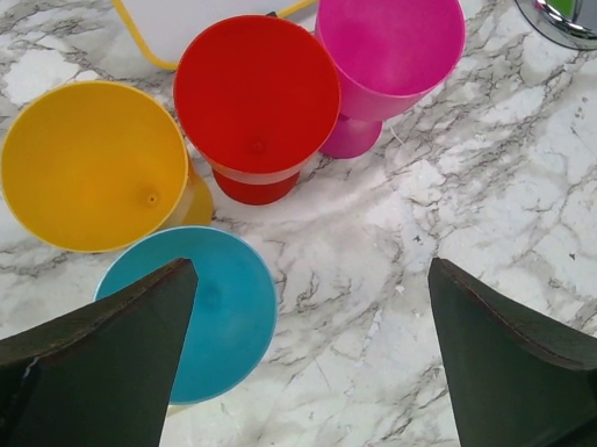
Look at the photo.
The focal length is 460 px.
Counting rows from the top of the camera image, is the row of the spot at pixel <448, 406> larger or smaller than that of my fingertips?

Larger

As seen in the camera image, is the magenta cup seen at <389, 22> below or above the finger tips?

Above

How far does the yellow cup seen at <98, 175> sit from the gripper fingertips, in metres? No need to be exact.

About 0.19 metres

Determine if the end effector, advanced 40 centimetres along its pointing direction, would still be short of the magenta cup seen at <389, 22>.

No

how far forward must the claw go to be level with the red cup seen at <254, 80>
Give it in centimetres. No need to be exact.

About 16 centimetres

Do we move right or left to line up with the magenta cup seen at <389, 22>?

Right

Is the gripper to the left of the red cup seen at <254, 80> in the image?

No

